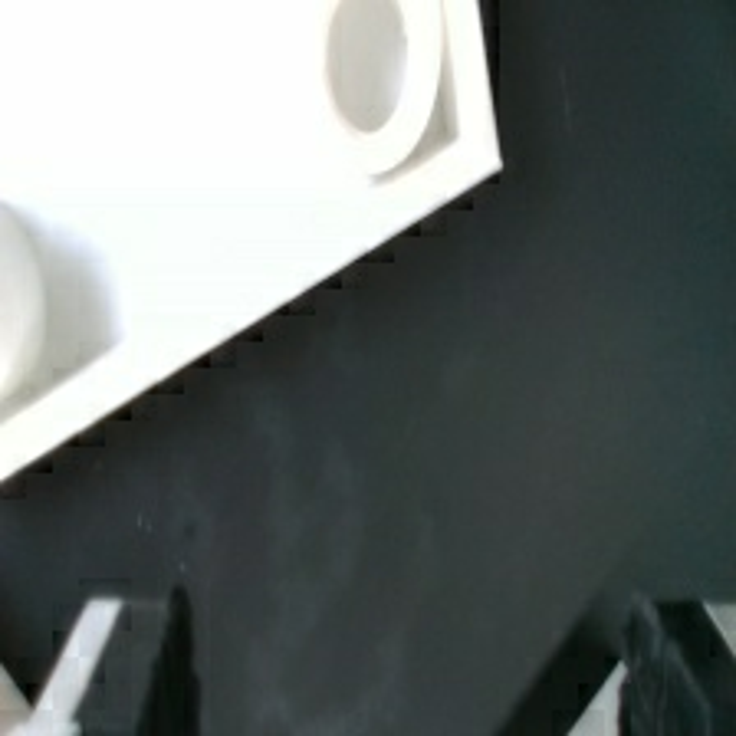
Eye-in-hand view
distance from camera to the spot at <182, 149>:
15.3 centimeters.
camera depth of the spot at <517, 73>:
15.6 centimeters.
depth at the spot at <202, 566>:
17.0 centimeters.
camera-nearest of the spot at <93, 188> and the spot at <576, 481>:
The spot at <93, 188>.
measured distance the spot at <182, 149> to the spot at <517, 73>:
10.0 centimeters.
